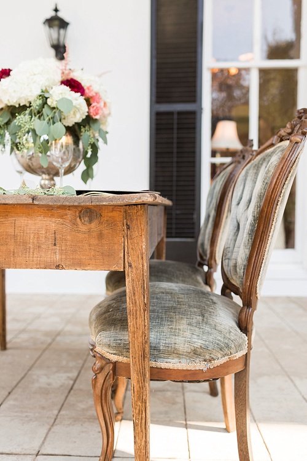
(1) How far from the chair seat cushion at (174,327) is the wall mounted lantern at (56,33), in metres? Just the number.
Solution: 2.90
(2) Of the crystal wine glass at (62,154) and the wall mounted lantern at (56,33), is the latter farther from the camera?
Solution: Yes
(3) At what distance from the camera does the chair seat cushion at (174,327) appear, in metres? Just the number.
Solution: 1.81
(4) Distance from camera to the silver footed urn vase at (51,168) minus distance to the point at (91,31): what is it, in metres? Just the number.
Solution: -1.87
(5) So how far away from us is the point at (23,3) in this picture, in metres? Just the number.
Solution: 4.34
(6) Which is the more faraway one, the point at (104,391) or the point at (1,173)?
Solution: point at (1,173)
